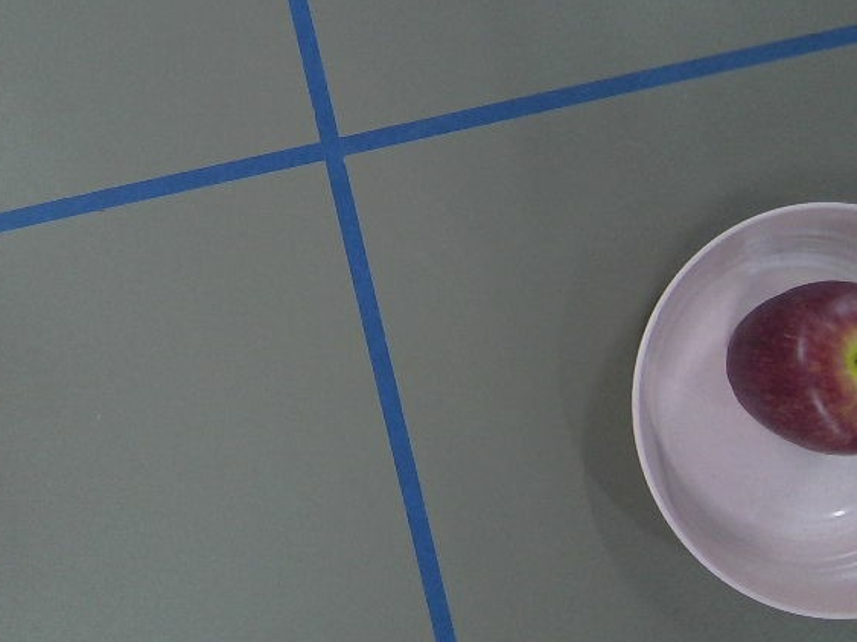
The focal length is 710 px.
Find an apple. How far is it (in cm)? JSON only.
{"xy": [804, 368], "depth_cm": 29.9}
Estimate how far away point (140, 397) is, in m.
0.358
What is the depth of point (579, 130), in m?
0.371
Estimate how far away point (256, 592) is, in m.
0.353
